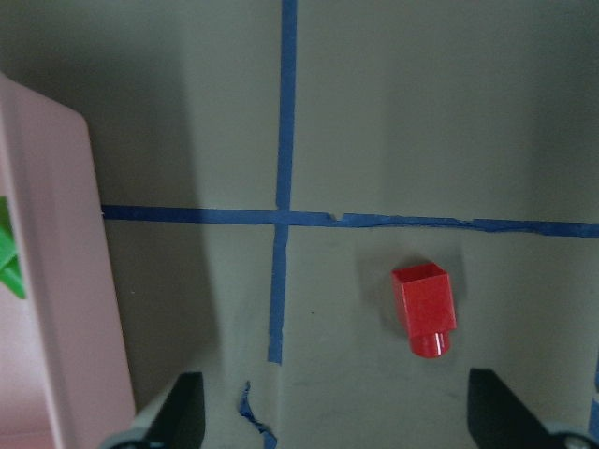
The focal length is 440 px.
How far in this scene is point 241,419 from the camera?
31.4 centimetres

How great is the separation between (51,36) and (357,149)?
0.214 m

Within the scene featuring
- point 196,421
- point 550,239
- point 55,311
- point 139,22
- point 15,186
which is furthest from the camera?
point 550,239

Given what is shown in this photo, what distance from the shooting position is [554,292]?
1.005 ft

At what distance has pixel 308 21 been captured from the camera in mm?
283

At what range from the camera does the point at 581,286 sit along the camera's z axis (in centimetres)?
30.6

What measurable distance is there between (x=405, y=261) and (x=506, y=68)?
145mm

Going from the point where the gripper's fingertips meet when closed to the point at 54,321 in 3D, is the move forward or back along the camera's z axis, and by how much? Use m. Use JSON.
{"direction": "forward", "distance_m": 0.050}

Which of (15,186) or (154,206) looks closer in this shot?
(15,186)

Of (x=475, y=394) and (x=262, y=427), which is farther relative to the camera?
(x=262, y=427)

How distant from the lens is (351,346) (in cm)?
30.9

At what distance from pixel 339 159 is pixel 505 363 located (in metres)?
0.189

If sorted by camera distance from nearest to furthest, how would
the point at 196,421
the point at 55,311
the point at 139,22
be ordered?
the point at 196,421, the point at 55,311, the point at 139,22

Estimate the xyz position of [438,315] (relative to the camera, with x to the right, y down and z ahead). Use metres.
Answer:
(0.086, 0.057, 0.274)

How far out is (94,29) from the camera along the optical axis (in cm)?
28.2

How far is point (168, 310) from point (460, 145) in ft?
0.754

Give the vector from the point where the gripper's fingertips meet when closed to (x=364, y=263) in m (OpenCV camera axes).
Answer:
(0.032, -0.031, 0.142)

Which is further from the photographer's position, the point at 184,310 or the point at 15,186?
the point at 184,310

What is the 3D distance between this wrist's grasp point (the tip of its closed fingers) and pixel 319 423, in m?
0.177

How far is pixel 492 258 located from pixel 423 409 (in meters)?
0.120

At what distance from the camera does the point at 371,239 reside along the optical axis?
0.985 feet

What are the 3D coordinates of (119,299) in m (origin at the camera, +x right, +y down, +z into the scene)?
(-0.126, 0.052, 0.302)

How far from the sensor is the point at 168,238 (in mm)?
298

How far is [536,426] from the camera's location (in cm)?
11.1

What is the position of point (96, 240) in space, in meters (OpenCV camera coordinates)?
(-0.129, 0.010, 0.274)

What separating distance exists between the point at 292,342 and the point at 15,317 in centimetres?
19.3

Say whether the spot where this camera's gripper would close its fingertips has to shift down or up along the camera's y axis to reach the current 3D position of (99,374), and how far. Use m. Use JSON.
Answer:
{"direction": "down", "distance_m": 0.030}
